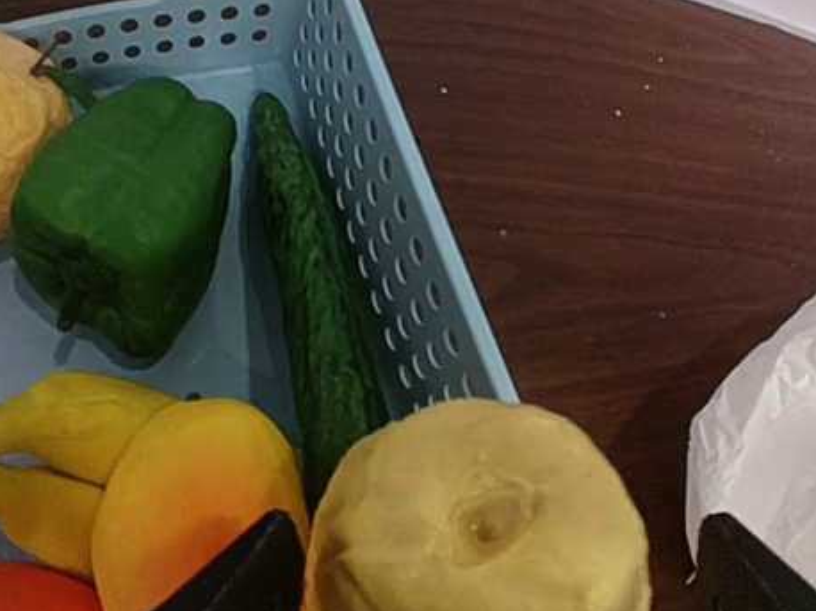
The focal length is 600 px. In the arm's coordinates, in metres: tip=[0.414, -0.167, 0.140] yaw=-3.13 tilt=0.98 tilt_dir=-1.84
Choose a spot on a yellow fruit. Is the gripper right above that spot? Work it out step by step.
Yellow fruit: pixel (478, 517)
Going straight down, the gripper lands at: (499, 548)
Gap right in the image ≈ -0.007 m
Gap up in the image ≈ 0.005 m
Image right, in the arm's axes = (cos(yaw), sin(yaw)) = (cos(-3.13), sin(-3.13)) = (-1.000, -0.012)
Image up, in the arm's axes = (-sin(yaw), cos(yaw)) = (0.012, -1.000)
Move = gap right × image right + gap up × image up = -0.007 × (-1.000, -0.012) + 0.005 × (0.012, -1.000) = (0.007, -0.005) m
New position = tip + move = (0.414, -0.167) + (0.007, -0.005) = (0.421, -0.172) m
Distance to move = √(0.007² + (-0.005)²) = 0.009 m
Lined up (within 0.02 m)? 0.009 < 0.02, so yes
